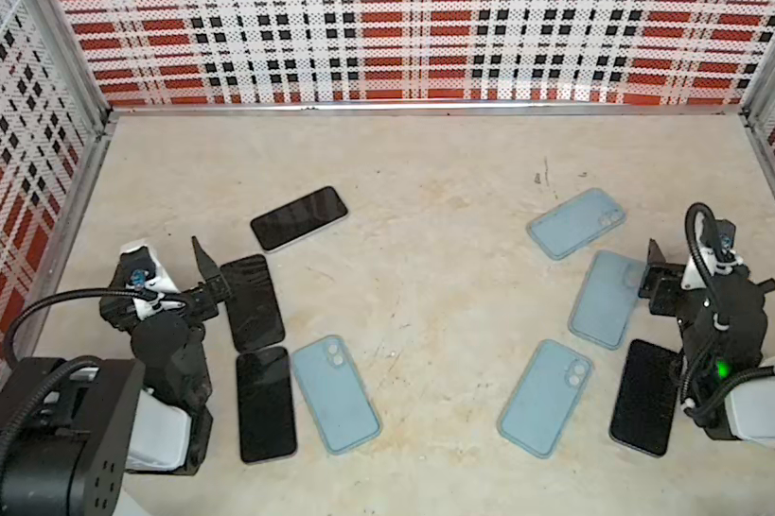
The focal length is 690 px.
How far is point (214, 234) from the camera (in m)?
1.075
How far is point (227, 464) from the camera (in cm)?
85.1
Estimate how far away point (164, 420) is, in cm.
65.0
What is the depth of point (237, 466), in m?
0.850
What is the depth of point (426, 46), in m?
1.205
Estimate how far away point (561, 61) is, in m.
1.230
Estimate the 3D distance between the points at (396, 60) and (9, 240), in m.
0.676
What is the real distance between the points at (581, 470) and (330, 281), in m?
0.417
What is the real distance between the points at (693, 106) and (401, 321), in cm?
68.8
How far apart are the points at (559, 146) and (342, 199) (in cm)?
39.2
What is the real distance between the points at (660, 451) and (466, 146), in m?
0.563
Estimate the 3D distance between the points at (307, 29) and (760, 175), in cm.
78.7
